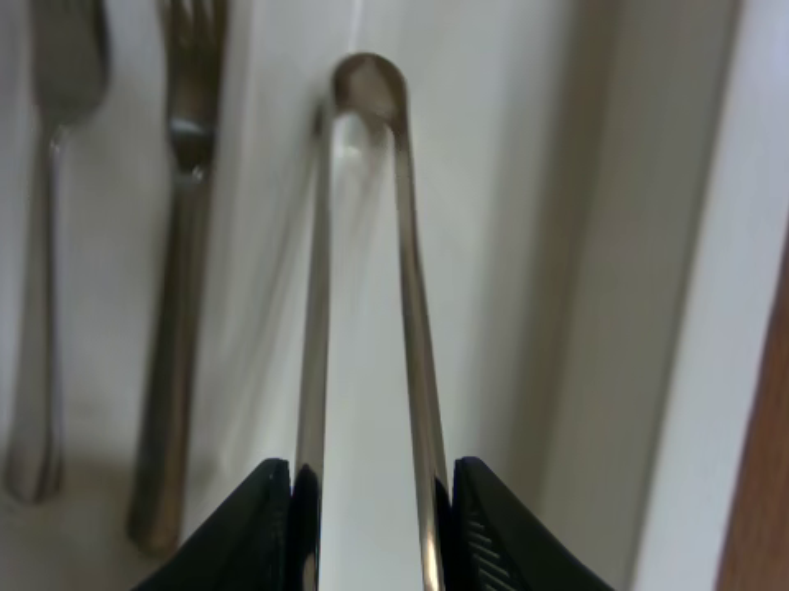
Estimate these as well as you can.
The fork at pixel (181, 296) lies to the gripper's left.
